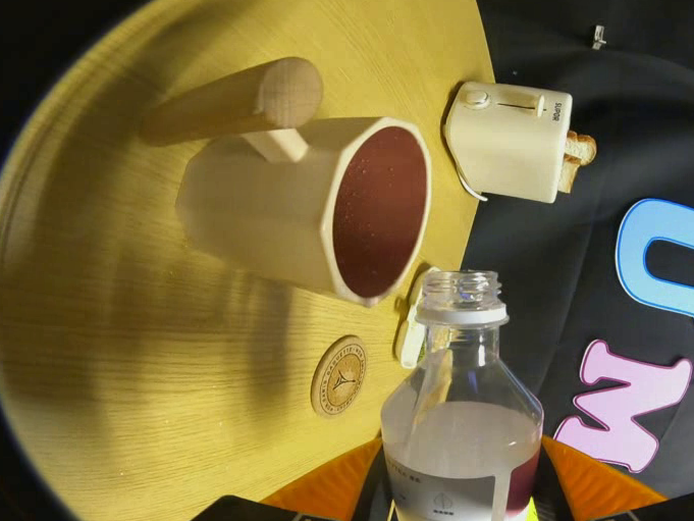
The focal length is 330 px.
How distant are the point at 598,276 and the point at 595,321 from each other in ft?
0.390

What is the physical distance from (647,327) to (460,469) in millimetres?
742

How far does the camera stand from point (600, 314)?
1.831ft

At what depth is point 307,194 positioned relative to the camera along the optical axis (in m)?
0.086

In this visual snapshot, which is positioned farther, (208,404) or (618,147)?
(618,147)

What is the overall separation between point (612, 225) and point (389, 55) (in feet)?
2.179

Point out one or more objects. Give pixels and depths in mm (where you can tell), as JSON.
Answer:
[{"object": "light wooden bench", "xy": [144, 350]}, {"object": "cream mug", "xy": [317, 200], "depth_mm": 84}, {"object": "little dark red juice", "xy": [524, 483], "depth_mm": 79}]

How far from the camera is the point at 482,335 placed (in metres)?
0.097

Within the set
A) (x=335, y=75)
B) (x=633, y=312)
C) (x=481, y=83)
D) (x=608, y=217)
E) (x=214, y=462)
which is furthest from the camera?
(x=608, y=217)

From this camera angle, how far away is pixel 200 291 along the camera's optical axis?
162 mm

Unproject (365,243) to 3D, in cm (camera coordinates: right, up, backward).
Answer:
(0.8, 0.8, -14.2)

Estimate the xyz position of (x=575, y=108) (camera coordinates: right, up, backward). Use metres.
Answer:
(0.572, 0.526, -0.689)

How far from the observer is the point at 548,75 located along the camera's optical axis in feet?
2.441

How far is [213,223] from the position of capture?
0.119m

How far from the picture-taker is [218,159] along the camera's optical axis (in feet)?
0.380

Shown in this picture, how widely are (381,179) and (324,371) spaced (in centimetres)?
17.7

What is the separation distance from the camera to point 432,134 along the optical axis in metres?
0.393
